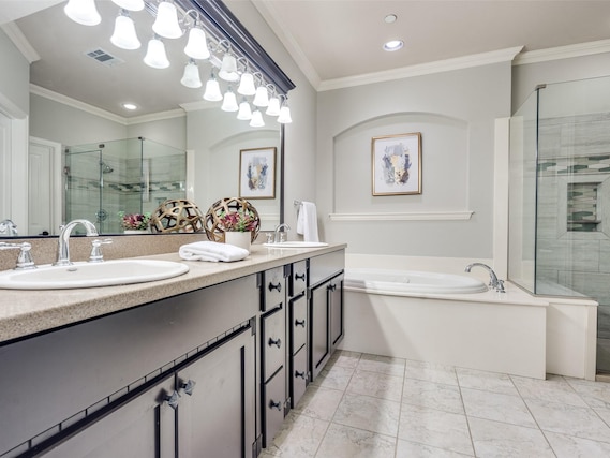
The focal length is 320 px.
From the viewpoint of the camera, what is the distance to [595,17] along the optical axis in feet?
8.07

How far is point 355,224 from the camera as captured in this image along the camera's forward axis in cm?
339

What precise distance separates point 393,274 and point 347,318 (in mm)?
913

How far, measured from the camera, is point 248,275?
109cm

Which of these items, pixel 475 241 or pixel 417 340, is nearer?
pixel 417 340

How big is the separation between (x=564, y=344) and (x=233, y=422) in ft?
7.22

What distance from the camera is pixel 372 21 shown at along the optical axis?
2.45 meters

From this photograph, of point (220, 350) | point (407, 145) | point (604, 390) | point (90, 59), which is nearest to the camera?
point (220, 350)

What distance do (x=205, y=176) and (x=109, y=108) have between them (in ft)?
2.03

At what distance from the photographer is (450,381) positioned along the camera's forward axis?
2.01 m

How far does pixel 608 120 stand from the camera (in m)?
2.65

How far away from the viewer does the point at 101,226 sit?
3.86ft

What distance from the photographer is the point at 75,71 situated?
42.6 inches

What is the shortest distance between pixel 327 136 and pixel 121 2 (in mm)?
2483

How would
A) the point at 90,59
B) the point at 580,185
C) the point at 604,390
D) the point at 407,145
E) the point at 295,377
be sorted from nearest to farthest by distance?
the point at 90,59
the point at 295,377
the point at 604,390
the point at 580,185
the point at 407,145

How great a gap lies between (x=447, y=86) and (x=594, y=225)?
1.70 metres

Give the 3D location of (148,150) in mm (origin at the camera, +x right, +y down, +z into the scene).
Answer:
(-693, -345, 1366)

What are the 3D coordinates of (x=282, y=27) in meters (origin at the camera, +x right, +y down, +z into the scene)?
(-0.18, -1.56, 2.44)

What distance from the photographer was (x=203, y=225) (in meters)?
1.73

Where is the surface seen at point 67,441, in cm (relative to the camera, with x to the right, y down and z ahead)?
(-40, 35, 51)

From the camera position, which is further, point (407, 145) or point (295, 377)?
point (407, 145)

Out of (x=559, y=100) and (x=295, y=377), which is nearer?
(x=295, y=377)

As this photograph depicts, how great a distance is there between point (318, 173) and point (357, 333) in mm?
1776
